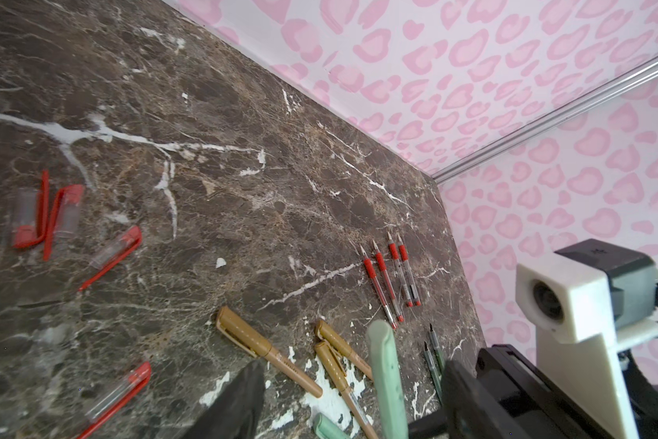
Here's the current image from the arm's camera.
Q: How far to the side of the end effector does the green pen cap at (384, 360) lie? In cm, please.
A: right 1.4
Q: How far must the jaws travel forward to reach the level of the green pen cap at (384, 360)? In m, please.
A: 0.019
